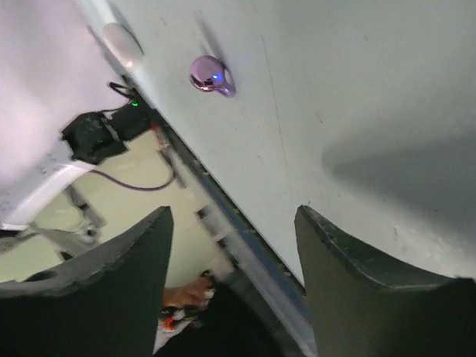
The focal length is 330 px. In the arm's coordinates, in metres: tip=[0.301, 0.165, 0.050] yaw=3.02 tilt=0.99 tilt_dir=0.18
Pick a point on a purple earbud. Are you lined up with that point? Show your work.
Purple earbud: at (209, 81)
Going straight down, the gripper lands at: (302, 165)
Offset right in the image ≈ -0.064 m
Offset up in the image ≈ 0.004 m
Image right, in the arm's axes = (cos(yaw), sin(yaw)) = (cos(3.02), sin(3.02)) = (-0.993, 0.121)
Image up, in the arm's axes = (-sin(yaw), cos(yaw)) = (-0.121, -0.993)
Move = offset right × image right + offset up × image up = -0.064 × (-0.993, 0.121) + 0.004 × (-0.121, -0.993) = (0.063, -0.012) m
Goal = tip + move = (0.301, 0.165) + (0.063, -0.012) = (0.364, 0.153) m
Distance to move = √(0.063² + (-0.012)²) = 0.064 m
Lined up (within 0.02 m)? 0.064 ≥ 0.02, so no
